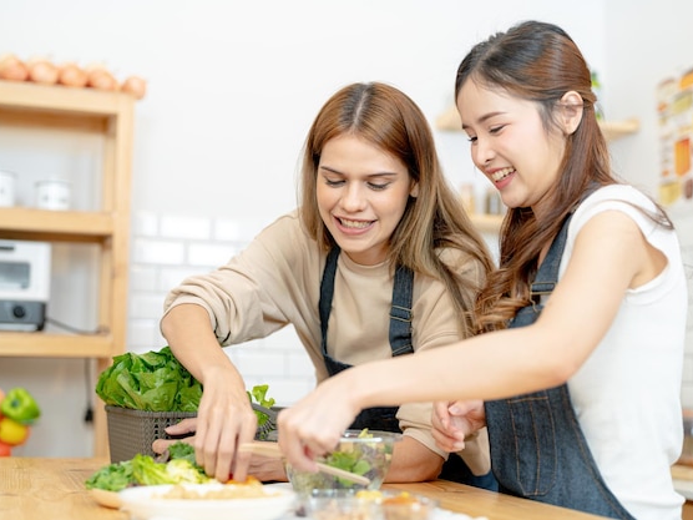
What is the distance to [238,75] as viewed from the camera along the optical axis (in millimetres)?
4143

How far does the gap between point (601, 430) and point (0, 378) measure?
2.87m

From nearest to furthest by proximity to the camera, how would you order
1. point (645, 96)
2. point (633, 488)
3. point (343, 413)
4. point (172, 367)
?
point (343, 413)
point (633, 488)
point (172, 367)
point (645, 96)

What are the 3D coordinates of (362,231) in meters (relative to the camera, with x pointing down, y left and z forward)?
(-0.06, -0.03, 2.03)

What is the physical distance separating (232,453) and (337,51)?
3080 mm

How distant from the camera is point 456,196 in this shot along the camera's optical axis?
218 centimetres

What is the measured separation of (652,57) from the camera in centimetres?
421

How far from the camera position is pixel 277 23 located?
422 cm

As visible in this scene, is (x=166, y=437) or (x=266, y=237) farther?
(x=266, y=237)

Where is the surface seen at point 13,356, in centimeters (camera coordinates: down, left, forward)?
(36, 124, 360)

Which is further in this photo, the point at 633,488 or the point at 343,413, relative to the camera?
the point at 633,488

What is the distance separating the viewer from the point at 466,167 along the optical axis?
4.40m

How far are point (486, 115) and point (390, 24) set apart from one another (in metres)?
2.83

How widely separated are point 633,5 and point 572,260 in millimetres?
3377

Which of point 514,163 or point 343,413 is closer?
point 343,413

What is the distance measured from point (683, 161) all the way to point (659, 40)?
0.60 meters

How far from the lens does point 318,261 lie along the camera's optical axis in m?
2.24

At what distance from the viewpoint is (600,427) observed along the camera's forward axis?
149 centimetres

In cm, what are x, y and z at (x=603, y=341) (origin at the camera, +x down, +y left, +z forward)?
(13, -40, 149)

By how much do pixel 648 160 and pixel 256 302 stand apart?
8.60 feet

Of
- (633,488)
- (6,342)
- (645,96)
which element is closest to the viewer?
(633,488)

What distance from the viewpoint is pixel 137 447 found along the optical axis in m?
1.64

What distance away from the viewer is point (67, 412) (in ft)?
12.6
